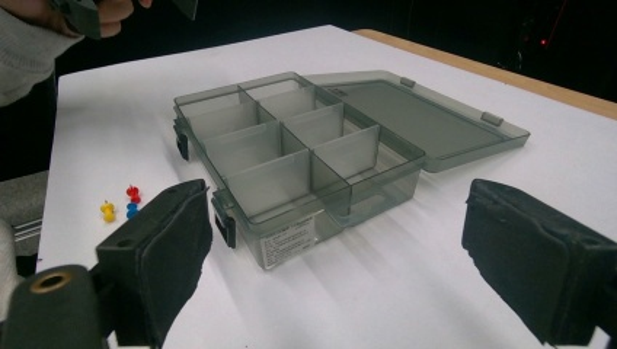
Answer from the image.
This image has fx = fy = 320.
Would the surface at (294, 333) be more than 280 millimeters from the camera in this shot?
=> No.
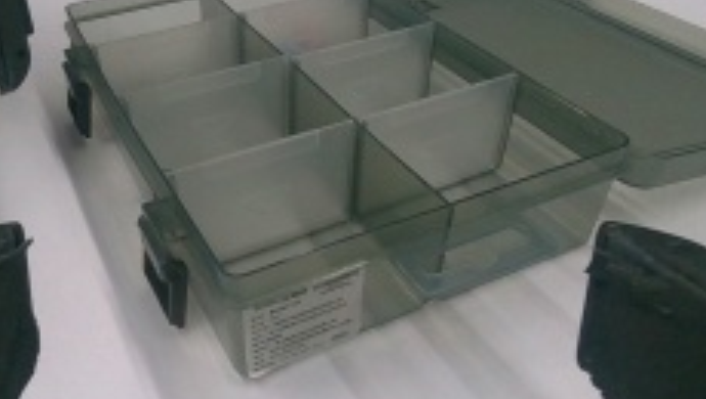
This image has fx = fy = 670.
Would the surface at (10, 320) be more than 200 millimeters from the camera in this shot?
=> No.
